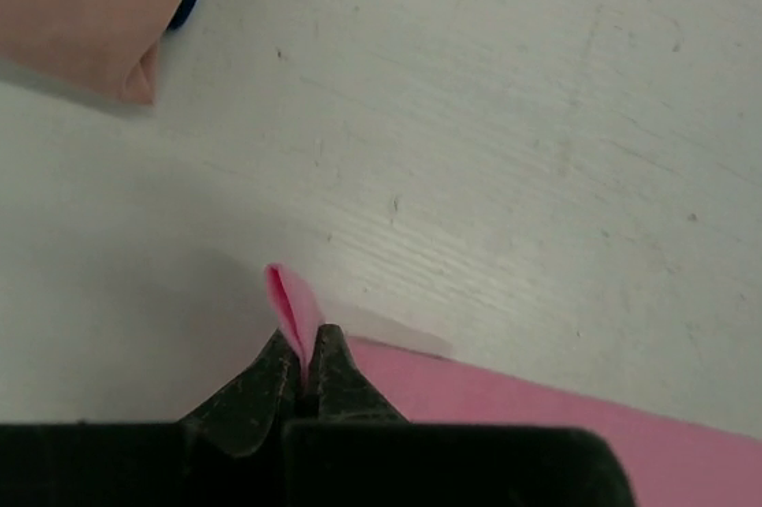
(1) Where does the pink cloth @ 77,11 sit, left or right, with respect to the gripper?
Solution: That's left.
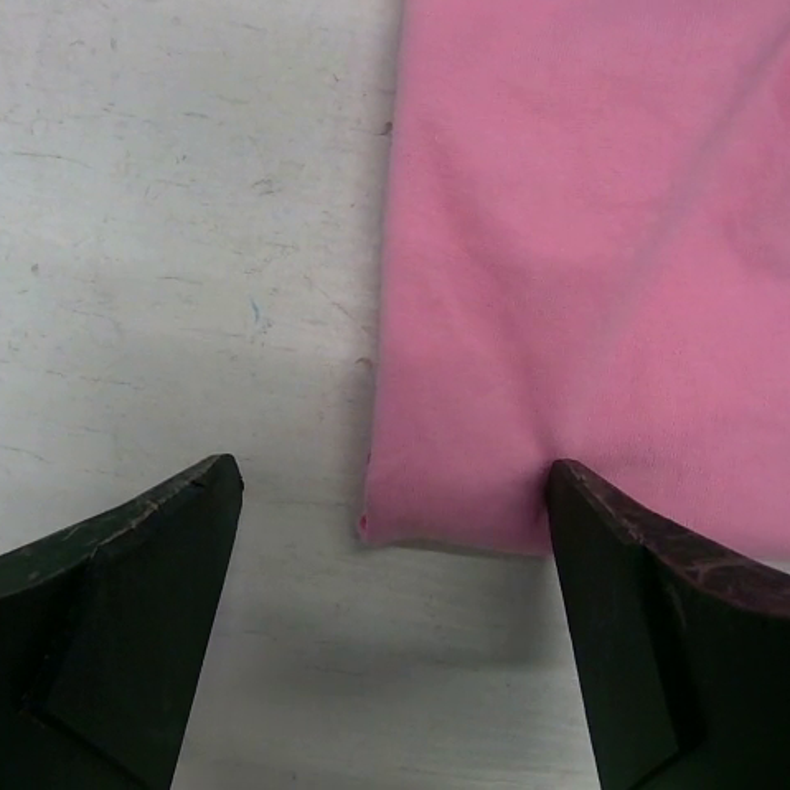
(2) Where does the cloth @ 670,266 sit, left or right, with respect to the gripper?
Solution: That's right.
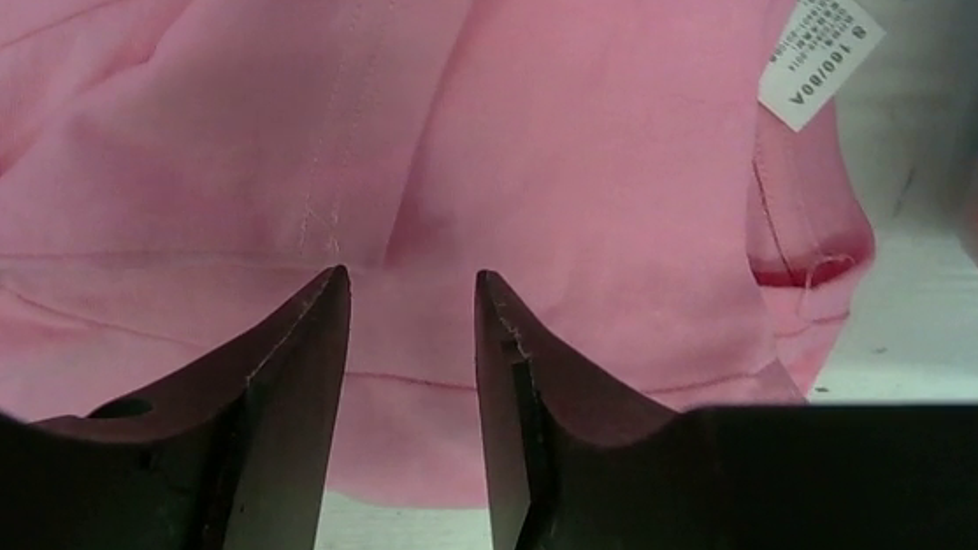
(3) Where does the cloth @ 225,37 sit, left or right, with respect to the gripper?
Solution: That's left.
